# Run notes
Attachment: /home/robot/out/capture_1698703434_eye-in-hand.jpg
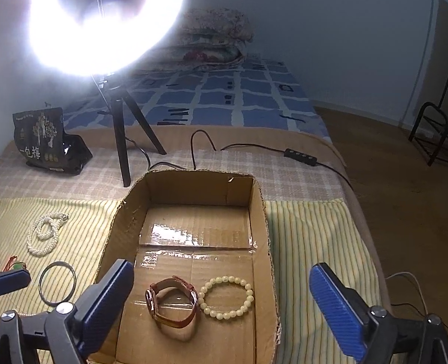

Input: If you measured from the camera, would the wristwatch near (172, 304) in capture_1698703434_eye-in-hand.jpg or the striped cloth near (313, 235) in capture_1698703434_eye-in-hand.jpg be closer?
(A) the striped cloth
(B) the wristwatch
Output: (B)
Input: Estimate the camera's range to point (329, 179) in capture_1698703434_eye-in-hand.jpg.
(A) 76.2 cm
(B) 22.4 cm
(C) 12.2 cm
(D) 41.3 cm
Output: (D)
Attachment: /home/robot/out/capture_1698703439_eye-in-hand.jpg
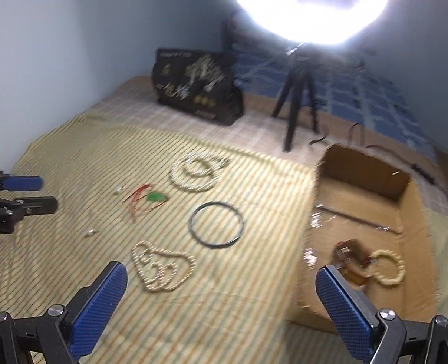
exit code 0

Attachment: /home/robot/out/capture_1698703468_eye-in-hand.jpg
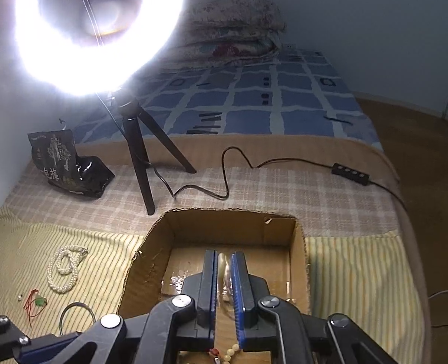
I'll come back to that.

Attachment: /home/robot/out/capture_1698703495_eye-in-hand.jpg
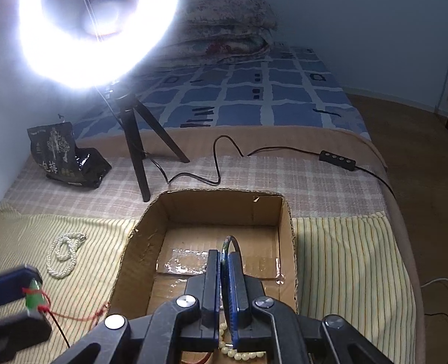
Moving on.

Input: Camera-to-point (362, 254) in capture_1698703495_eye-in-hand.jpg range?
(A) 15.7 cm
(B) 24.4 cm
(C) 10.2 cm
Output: (B)
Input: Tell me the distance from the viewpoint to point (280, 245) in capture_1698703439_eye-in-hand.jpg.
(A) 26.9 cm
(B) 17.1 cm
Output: (A)
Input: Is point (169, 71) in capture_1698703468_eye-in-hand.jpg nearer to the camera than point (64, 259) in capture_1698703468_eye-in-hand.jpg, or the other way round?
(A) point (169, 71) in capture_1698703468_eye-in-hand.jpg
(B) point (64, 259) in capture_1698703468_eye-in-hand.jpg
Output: (B)
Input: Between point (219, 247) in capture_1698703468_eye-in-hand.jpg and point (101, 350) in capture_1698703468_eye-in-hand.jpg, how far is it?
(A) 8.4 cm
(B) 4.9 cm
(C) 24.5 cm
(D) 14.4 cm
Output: (C)
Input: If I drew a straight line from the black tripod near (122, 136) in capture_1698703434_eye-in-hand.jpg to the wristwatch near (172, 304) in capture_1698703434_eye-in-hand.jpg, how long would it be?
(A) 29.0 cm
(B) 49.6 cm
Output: (A)
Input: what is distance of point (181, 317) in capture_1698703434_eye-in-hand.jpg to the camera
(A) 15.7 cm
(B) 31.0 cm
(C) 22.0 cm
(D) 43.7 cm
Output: (C)
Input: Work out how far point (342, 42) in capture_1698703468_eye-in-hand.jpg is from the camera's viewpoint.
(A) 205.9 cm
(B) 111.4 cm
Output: (B)
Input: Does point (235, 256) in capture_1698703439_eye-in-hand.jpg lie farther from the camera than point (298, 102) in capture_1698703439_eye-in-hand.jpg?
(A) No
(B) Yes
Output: (A)
